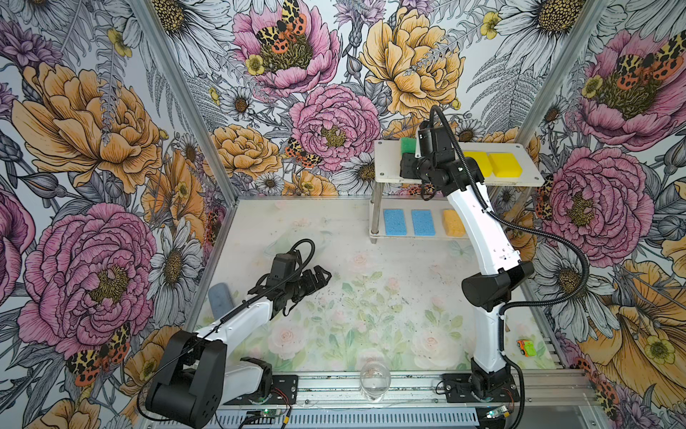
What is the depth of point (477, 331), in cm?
64.0
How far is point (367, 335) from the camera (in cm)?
85.1
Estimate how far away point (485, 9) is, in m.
0.761
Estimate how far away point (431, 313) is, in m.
0.897
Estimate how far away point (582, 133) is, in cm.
79.7
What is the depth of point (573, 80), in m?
0.827
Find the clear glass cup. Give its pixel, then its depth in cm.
(375, 378), 78.3 cm
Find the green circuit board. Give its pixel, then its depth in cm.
(502, 409), 72.1 cm
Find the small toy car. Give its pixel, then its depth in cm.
(527, 348), 80.5 cm
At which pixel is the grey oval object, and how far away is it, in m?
(220, 298), 0.906 m
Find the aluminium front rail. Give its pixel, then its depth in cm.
(317, 390), 76.5 cm
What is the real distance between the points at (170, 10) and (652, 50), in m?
1.207
